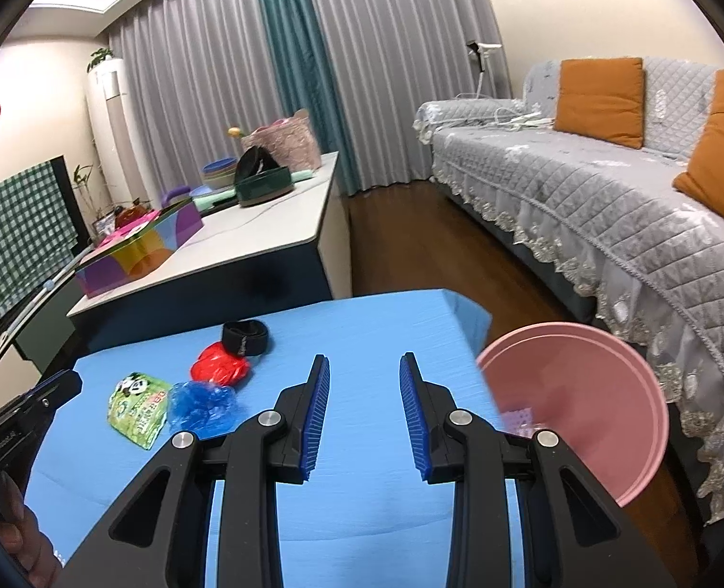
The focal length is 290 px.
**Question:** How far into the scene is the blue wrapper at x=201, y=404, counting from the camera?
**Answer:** About 9.7 inches from the camera.

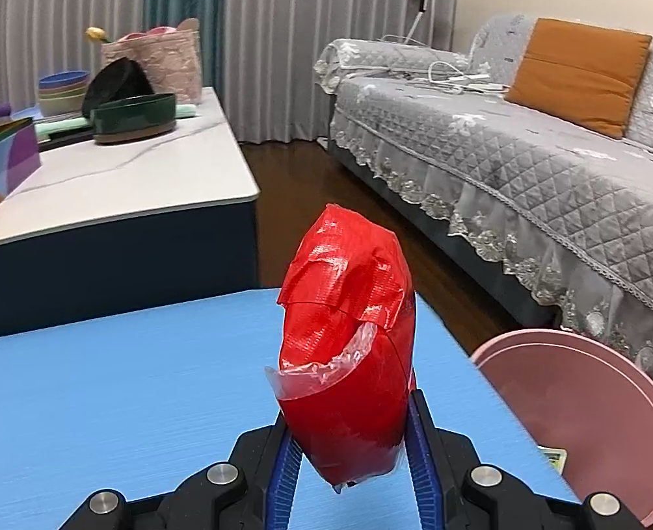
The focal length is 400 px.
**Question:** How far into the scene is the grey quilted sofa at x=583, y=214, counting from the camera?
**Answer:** About 21.5 inches from the camera.

